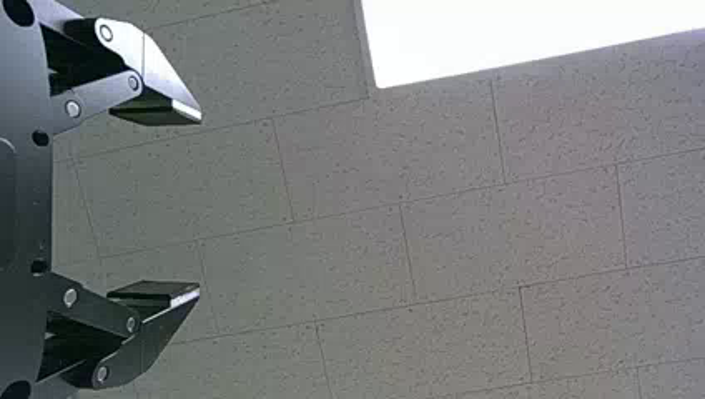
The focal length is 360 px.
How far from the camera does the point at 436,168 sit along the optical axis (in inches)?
38.50

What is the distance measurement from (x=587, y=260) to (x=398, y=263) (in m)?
0.528

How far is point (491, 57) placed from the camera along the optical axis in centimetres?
93.9

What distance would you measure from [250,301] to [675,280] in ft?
3.947

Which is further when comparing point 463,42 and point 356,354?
point 356,354

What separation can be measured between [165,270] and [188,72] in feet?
1.851

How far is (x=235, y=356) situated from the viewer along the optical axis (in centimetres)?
106.2

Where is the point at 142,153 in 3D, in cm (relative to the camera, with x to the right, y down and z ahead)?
(-58.7, -13.5, 100.0)

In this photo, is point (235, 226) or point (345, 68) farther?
point (235, 226)

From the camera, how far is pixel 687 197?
96.4cm

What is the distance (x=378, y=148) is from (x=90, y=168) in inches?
32.11

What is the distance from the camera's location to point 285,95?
3.177 feet

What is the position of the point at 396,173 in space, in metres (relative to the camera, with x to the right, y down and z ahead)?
(0.123, -0.077, 0.983)

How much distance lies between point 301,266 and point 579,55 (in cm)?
93.6

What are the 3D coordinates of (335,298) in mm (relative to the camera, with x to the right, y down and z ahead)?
(-48, 277, 1031)

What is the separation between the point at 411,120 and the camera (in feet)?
3.165

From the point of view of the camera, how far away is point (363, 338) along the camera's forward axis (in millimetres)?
1042

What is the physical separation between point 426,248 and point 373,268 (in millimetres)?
160

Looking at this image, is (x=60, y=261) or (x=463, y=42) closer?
(x=463, y=42)

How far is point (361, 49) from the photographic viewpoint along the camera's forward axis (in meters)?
0.947

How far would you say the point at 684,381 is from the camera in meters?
1.029
